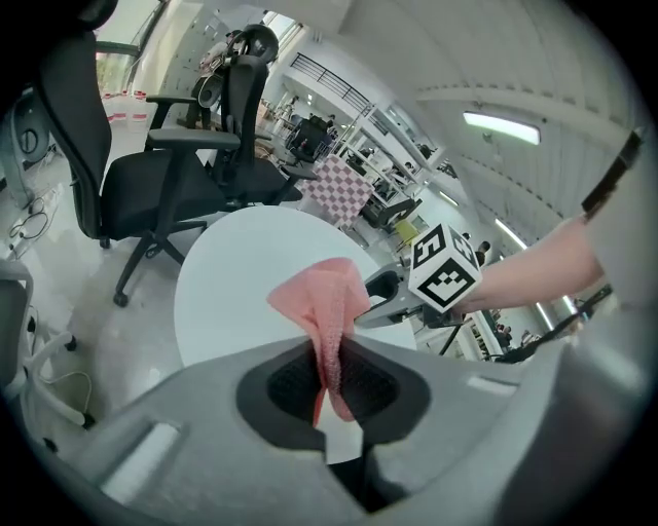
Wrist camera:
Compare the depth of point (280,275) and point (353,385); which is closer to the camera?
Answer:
point (353,385)
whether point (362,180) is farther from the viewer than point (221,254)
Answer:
yes
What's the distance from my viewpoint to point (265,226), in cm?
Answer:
29.0 cm
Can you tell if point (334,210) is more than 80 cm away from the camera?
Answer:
yes
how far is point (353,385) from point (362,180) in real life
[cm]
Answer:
178.3 cm
